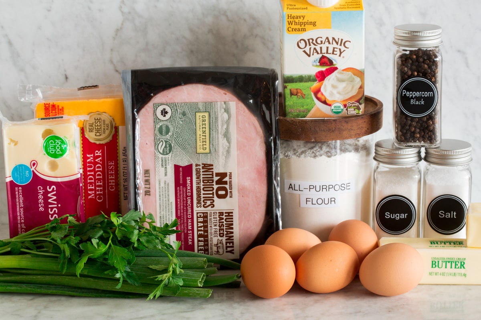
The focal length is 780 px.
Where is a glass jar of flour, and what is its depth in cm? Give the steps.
Pixel: (328, 170)
Opposite edges: (305, 229), (367, 96)
Span in the image = √((367 − 305)² + (229 − 96)²) = 147 px
Actual span ≈ 13.2 cm
Depth = focal length × actual span ÷ span in the image = 780 × 13.2 ÷ 147 = 70.0 cm
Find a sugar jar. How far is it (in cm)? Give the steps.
Pixel: (396, 190)
Opposite edges: (391, 139), (397, 236)
Span in the image = √((397 − 391)² + (236 − 139)²) = 97 px
Actual span ≈ 8.8 cm
Depth = focal length × actual span ÷ span in the image = 780 × 8.8 ÷ 97 = 70.8 cm
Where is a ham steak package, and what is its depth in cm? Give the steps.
Pixel: (206, 153)
Opposite edges: (177, 68), (237, 257)
Span in the image = √((237 − 177)² + (257 − 68)²) = 198 px
Actual span ≈ 17.6 cm
Depth = focal length × actual span ÷ span in the image = 780 × 17.6 ÷ 198 = 69.3 cm
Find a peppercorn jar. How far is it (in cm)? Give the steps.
Pixel: (417, 85)
Opposite edges: (417, 24), (417, 146)
Span in the image = 146 − 24 = 122 px
Actual span ≈ 10.5 cm
Depth = focal length × actual span ÷ span in the image = 780 × 10.5 ÷ 122 = 67.1 cm
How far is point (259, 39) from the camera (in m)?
0.78
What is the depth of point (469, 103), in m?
0.79
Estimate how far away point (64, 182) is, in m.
0.69
